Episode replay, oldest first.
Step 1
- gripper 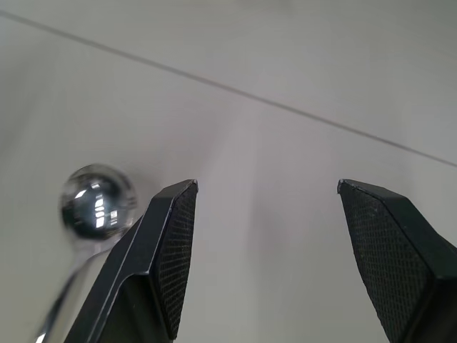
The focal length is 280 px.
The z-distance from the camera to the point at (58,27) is 24.1 centimetres.
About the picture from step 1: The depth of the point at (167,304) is 6.3 centimetres.
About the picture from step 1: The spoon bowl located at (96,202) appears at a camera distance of 15.2 centimetres.
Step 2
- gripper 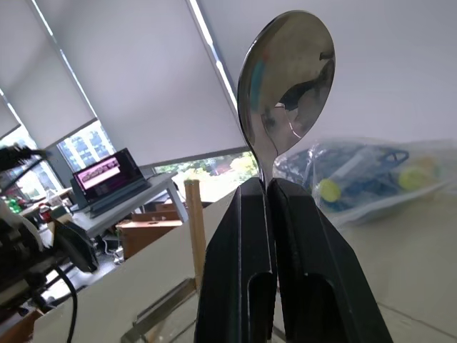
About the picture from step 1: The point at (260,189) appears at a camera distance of 18.7 centimetres.
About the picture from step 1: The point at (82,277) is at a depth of 14.9 centimetres.
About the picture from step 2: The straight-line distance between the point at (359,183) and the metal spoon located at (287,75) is 39.5 centimetres.
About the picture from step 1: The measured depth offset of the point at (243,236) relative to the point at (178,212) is 8.8 centimetres.
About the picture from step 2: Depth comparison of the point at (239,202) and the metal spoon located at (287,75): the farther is the metal spoon located at (287,75).
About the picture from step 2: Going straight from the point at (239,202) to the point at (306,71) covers 6.1 centimetres.
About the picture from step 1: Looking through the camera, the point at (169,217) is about 7.0 centimetres away.
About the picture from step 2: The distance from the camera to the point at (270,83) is 10.4 centimetres.
